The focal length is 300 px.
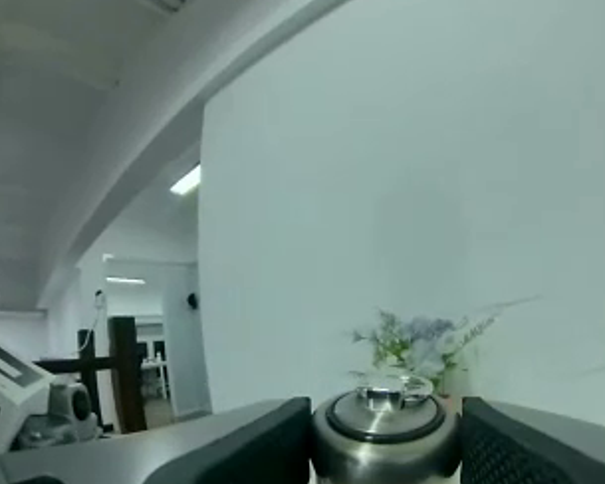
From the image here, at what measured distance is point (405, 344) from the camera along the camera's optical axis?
19.07 inches

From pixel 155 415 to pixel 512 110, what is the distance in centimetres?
509.5

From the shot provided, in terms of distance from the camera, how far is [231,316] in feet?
3.298

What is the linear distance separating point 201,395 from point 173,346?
2.828ft

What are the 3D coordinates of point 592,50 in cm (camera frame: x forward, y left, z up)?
(38.3, -57.9, 43.1)

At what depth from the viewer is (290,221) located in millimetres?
871

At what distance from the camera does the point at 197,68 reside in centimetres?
144.3

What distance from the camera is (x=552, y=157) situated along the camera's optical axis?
1.425 feet

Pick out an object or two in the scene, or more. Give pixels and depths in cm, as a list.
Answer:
- lid [385,419]: 8.1 cm

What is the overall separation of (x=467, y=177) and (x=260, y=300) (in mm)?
666

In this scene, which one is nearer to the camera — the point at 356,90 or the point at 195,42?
the point at 356,90

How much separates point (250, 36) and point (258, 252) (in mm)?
908

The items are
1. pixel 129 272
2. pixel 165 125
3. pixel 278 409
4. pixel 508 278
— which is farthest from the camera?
pixel 129 272

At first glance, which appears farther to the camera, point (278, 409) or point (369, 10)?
point (369, 10)

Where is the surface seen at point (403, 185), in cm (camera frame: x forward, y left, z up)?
(64.6, -22.5, 13.1)

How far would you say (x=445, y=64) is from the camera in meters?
0.617

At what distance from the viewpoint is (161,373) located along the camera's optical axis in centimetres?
459.1

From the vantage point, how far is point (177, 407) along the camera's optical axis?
419.5 centimetres
